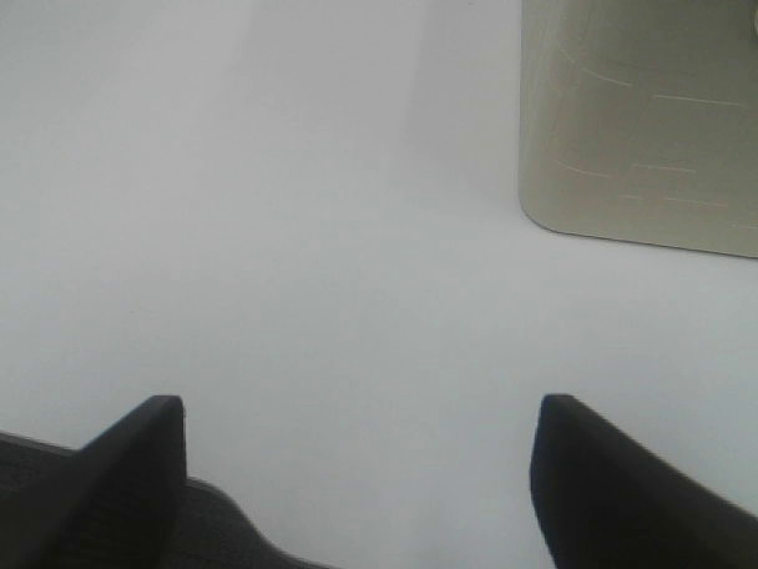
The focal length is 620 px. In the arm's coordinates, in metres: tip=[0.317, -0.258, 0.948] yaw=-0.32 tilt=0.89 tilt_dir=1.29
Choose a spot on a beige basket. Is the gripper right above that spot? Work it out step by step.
Beige basket: pixel (640, 125)
Where the gripper would land: (365, 564)
Error right in the picture ≈ 0.146 m
Error up in the picture ≈ 0.201 m
Picture right, in the arm's axes = (cos(yaw), sin(yaw)) = (cos(-0.32), sin(-0.32)) = (0.949, -0.315)
Picture up, in the arm's axes = (-sin(yaw), cos(yaw)) = (0.315, 0.949)
Move = error right · picture right + error up · picture up = 0.146 · (0.949, -0.315) + 0.201 · (0.315, 0.949) = (0.202, 0.145) m
Target = tip + move = (0.317, -0.258) + (0.202, 0.145) = (0.519, -0.113) m
Distance to move = √(0.202² + 0.145²) = 0.249 m
Lined up (within 0.02 m)? 0.249 ≥ 0.02, so no
